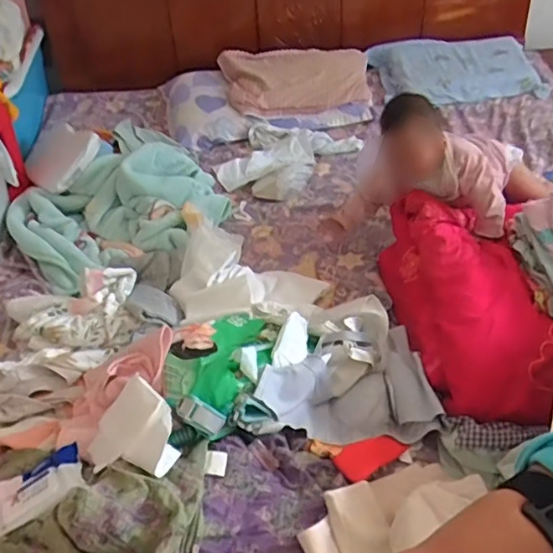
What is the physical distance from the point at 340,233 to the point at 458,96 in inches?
25.76

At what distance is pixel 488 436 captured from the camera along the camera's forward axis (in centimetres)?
102.1

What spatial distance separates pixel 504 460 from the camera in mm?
1003

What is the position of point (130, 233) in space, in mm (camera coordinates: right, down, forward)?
(-385, -114, 1522)

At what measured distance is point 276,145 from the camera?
1.84 metres

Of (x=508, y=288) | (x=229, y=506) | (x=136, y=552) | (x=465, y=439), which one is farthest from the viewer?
(x=508, y=288)

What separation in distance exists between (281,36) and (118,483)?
161.7 centimetres

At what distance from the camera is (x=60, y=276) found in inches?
55.80

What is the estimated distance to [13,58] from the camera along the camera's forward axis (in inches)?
63.45

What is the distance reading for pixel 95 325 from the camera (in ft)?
4.01

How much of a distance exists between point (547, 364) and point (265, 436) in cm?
53.2

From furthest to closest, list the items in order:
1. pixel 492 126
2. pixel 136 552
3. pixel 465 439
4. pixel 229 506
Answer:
pixel 492 126, pixel 465 439, pixel 229 506, pixel 136 552

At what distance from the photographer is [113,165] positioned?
1.52 m

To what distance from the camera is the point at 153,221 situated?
1.51 metres

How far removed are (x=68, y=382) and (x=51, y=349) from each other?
0.08 m

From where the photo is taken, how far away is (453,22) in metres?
1.60

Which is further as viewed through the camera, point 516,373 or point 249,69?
point 249,69

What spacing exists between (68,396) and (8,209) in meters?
0.66

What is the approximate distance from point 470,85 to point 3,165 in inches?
54.27

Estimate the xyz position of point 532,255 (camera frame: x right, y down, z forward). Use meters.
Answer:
(0.540, -0.043, 1.218)

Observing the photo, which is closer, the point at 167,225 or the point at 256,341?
the point at 256,341

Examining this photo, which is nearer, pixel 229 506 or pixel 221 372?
pixel 229 506

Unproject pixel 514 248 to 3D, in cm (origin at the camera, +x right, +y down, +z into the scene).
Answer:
(53.0, -6.3, 128.9)
